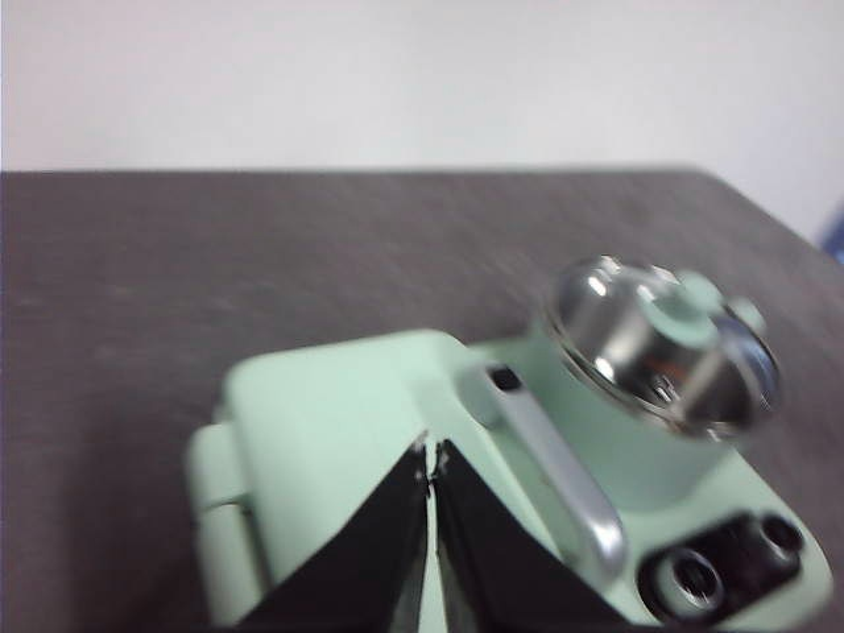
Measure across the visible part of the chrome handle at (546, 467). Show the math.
True size ~ 13.1 cm
Opposite edges: (478, 367), (619, 574)
Size in pixels = sqrt((619 - 478)**2 + (574 - 367)**2) = 250 px
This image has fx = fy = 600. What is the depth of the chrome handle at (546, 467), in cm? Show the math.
Depth = focal length * true size / size in pixels = 600 * 13.1 / 250 = 31.4 cm
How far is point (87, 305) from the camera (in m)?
0.481
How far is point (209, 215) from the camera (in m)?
0.611
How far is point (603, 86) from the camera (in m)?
0.856
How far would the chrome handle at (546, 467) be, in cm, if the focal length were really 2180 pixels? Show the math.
Depth = focal length * true size / size in pixels = 2180 * 13.1 / 250 = 114.2 cm
